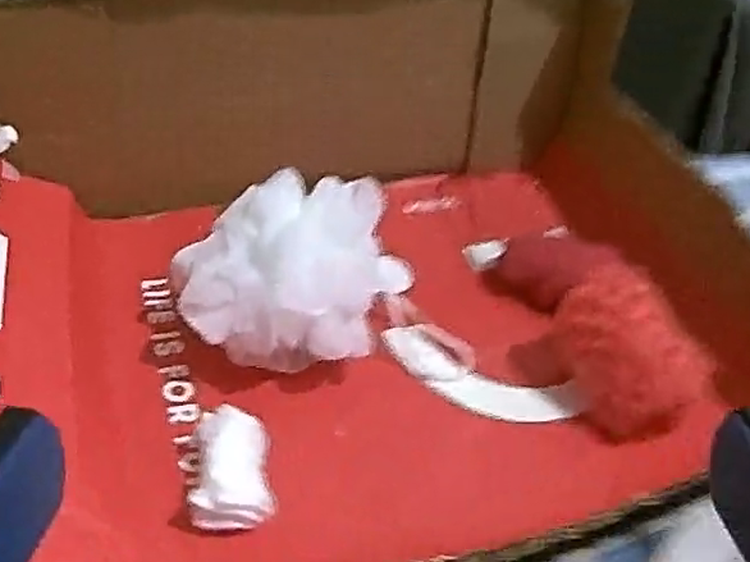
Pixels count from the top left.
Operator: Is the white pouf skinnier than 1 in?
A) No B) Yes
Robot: A
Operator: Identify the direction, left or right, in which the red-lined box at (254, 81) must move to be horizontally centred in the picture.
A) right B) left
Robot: A
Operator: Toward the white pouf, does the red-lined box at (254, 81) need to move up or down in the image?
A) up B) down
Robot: B
